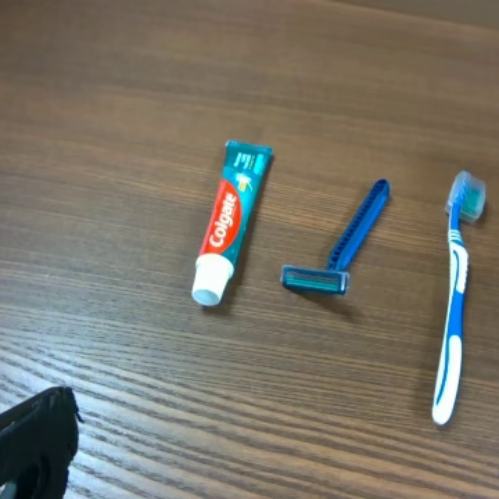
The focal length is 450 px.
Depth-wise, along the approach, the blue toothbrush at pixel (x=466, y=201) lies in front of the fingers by 23 cm.
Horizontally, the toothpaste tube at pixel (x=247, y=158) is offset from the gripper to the left.
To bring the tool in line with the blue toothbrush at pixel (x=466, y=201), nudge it right.
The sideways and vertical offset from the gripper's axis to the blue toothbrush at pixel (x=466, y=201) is 12 cm to the right and 4 cm down.
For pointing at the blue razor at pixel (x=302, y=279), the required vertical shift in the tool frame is down.
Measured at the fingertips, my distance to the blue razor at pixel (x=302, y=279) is 17 cm.
